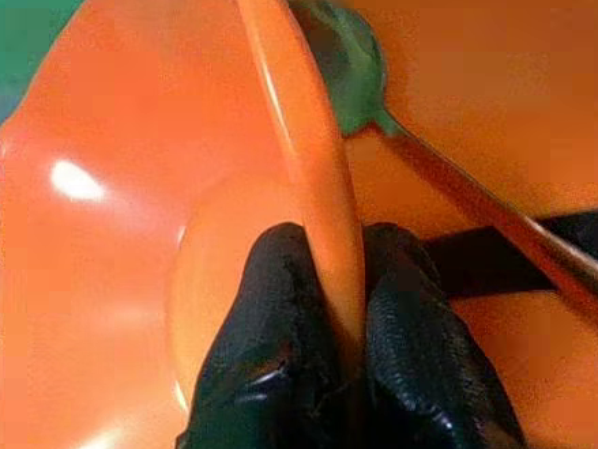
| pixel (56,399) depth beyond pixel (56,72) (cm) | 3.0 |
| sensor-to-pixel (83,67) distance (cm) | 16.4 |
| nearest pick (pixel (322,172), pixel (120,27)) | pixel (322,172) |
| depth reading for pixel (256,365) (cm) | 6.1 |
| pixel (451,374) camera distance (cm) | 6.2 |
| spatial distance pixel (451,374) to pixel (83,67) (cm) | 14.7 |
